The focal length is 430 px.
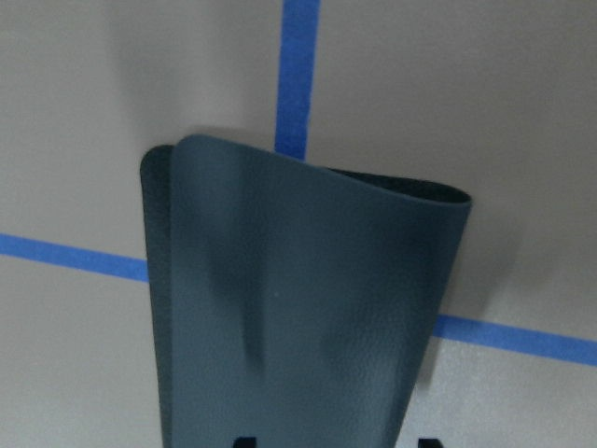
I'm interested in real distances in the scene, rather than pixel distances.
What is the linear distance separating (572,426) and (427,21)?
151mm

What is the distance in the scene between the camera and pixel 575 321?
0.140 metres

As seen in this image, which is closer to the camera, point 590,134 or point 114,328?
point 590,134

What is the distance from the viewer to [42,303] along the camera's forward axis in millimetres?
185

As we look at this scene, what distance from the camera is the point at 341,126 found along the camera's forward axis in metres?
0.128

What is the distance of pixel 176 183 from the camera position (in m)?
0.142

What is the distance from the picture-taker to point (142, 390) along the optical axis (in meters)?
0.196

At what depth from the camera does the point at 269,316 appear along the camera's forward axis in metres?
0.150

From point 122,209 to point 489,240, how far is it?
12.5 centimetres

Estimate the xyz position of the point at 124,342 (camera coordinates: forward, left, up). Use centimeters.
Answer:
(18.5, 7.5, -5.1)

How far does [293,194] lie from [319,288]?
32mm

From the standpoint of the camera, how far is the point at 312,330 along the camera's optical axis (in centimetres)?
14.4

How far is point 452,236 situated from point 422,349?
42mm

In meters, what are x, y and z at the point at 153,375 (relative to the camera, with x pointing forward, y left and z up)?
(0.190, 0.064, -0.068)

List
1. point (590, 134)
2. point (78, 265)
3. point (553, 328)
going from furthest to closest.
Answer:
point (78, 265), point (553, 328), point (590, 134)

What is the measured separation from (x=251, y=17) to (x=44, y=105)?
7.8 centimetres

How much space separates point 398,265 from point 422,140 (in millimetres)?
37

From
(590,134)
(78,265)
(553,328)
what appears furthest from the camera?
(78,265)

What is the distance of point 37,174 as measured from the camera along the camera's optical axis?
157 mm

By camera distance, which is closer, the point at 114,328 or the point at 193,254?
the point at 193,254

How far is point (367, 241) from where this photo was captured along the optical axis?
0.126 meters

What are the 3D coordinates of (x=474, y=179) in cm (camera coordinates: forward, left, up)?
(12.7, -5.2, 1.3)
